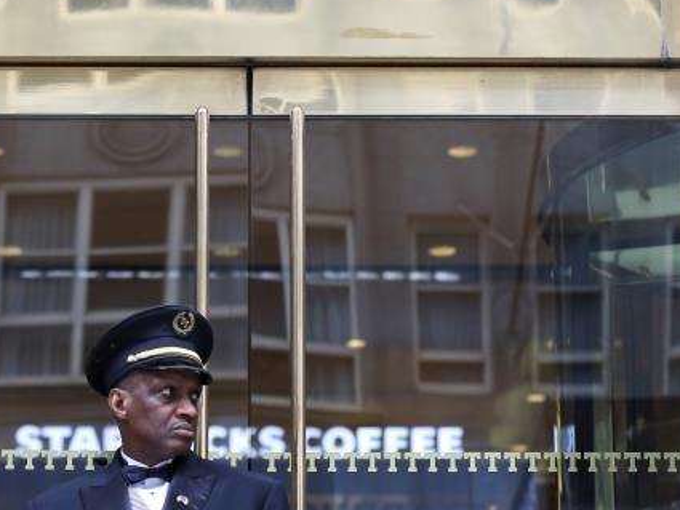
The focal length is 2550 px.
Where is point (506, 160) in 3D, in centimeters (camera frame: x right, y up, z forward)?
(49, 28, 752)

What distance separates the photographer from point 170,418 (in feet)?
20.9

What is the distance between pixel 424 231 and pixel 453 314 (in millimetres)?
509

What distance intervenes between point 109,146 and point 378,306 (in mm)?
1252

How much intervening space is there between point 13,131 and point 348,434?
1418 millimetres

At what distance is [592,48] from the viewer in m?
7.34

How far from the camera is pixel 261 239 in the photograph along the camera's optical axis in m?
7.45

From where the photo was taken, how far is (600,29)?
7334 mm

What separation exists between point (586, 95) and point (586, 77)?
0.17 ft

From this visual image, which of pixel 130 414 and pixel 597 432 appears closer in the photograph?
pixel 130 414

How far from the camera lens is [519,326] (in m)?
8.11

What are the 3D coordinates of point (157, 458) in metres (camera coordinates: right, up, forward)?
(-0.46, -0.51, 6.40)

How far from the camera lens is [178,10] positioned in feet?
23.9

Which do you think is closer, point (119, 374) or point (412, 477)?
point (119, 374)

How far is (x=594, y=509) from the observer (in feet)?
25.1

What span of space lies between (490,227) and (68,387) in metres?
1.47

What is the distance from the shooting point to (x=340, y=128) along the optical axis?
7.40m

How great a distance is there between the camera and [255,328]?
24.7 feet

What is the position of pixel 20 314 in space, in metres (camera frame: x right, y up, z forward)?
(-1.00, -0.19, 7.95)

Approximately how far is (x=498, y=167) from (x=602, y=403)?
2.61 ft
